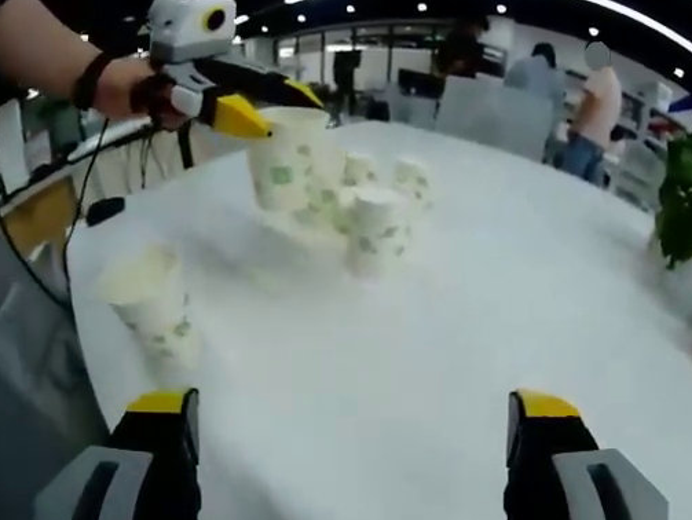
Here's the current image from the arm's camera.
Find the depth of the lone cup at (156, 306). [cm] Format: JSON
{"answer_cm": 16.7}
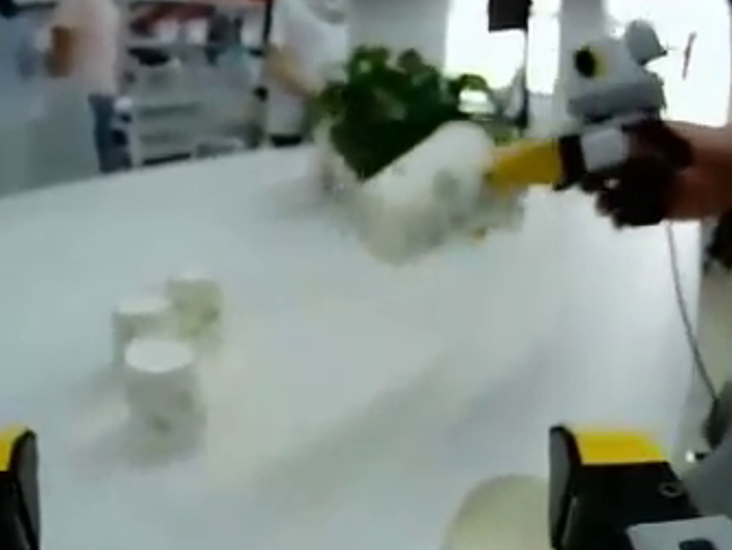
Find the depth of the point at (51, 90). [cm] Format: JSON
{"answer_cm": 89.0}
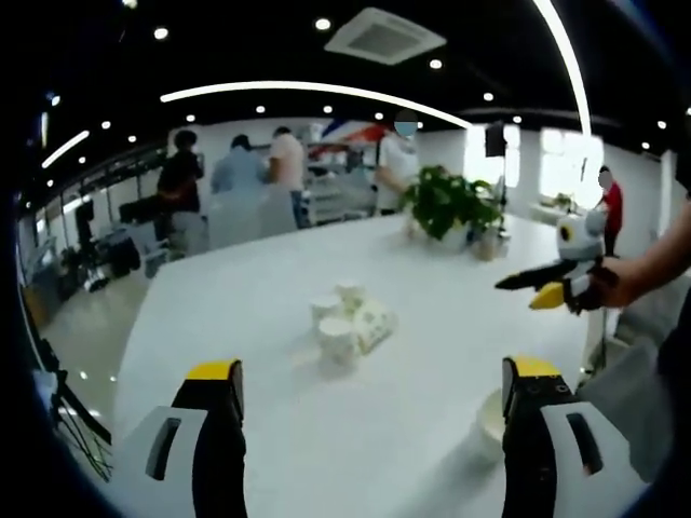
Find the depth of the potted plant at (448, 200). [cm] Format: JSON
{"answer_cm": 69.9}
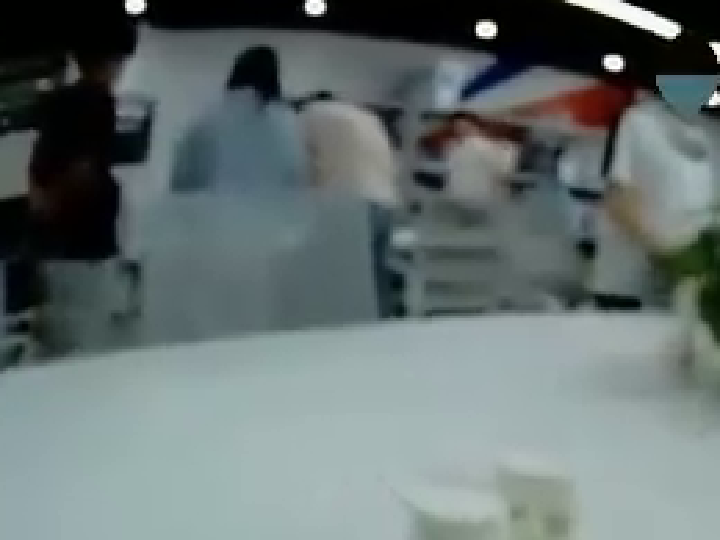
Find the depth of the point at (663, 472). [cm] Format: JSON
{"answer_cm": 48.4}
